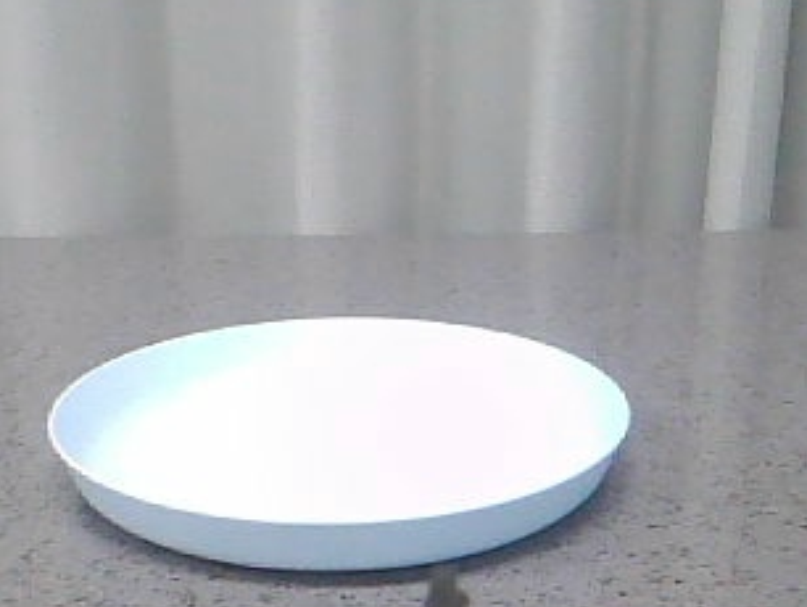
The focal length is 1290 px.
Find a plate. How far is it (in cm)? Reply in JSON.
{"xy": [304, 444], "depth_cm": 43.4}
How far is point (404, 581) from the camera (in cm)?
34.6
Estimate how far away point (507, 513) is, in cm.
35.1
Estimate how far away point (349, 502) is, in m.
0.39
